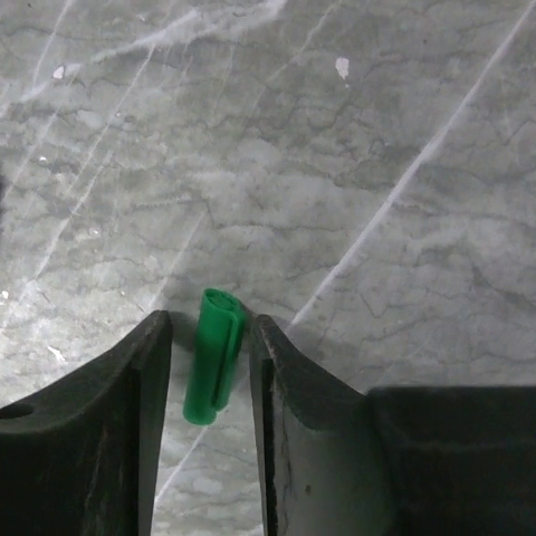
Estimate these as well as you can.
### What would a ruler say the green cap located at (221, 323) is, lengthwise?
4.3cm.

